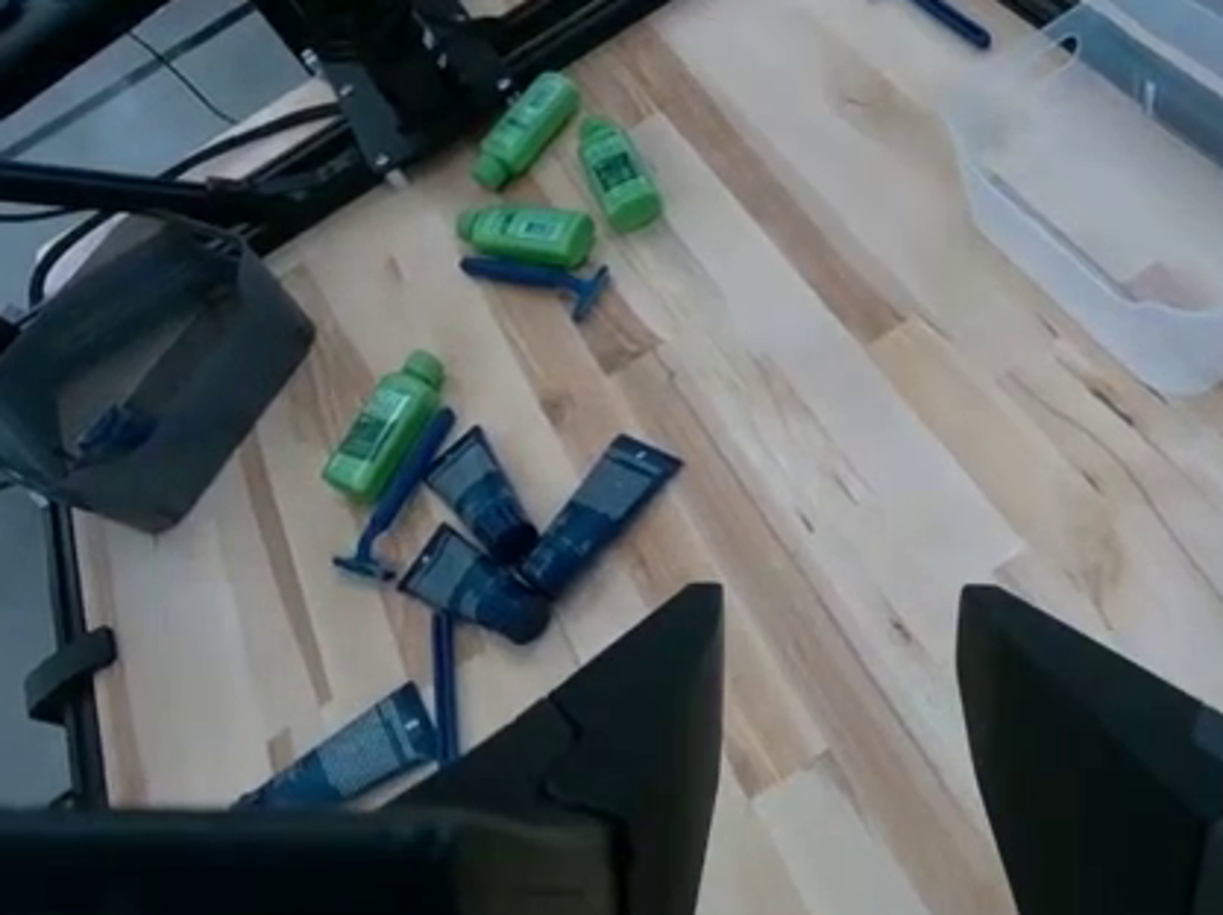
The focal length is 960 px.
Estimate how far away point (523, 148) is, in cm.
68.1
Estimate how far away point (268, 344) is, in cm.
63.1
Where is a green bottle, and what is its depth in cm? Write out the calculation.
Location: (403, 406)
Opposite edges: (344, 490), (432, 359)
Size in the image = sqrt((432 - 344)**2 + (490 - 359)**2) = 158 px
Physical size ~ 9.8 cm
Distance = focal length * physical size / size in the image = 960 * 9.8 / 158 = 59.5 cm
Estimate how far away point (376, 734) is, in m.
0.495
